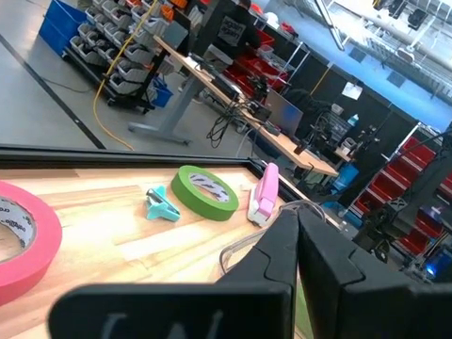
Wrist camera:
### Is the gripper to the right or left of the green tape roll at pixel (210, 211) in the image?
right

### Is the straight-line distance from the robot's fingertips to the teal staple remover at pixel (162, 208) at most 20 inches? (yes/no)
yes

